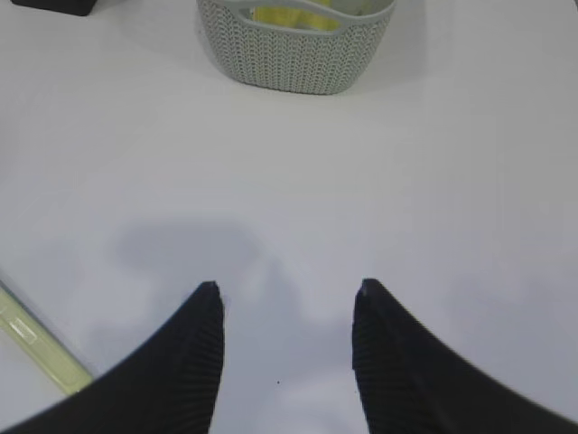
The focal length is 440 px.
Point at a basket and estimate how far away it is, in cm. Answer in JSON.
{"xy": [320, 62], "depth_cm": 34.0}
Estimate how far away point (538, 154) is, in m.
0.369
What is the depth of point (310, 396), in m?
0.269
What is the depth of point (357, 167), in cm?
35.2
